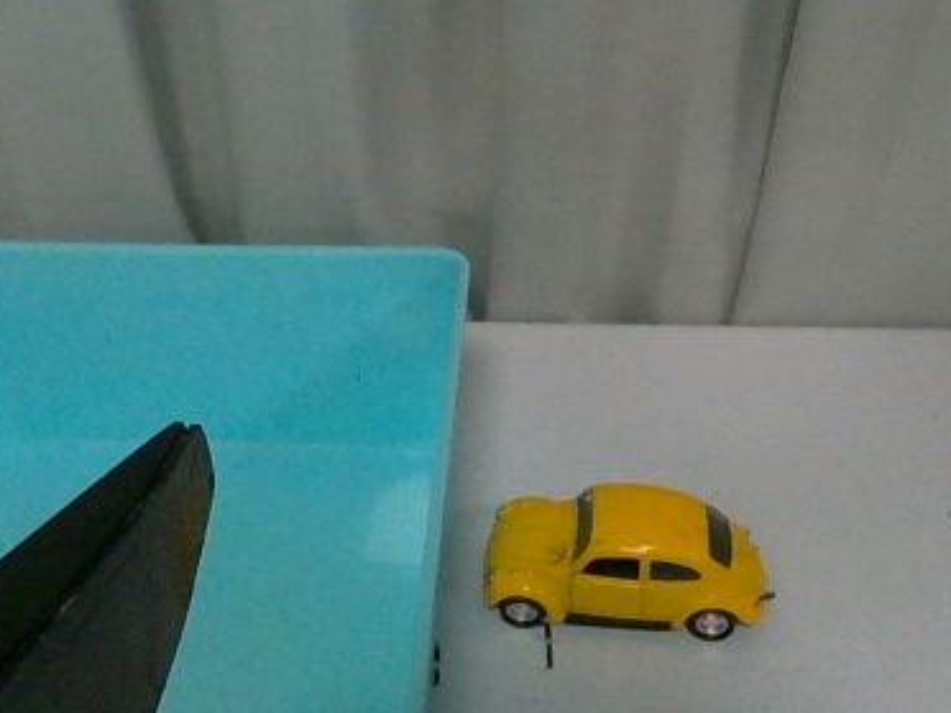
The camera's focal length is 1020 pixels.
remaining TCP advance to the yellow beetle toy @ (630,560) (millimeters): 176
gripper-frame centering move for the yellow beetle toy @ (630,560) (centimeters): 3.3 to the right / 21.9 down
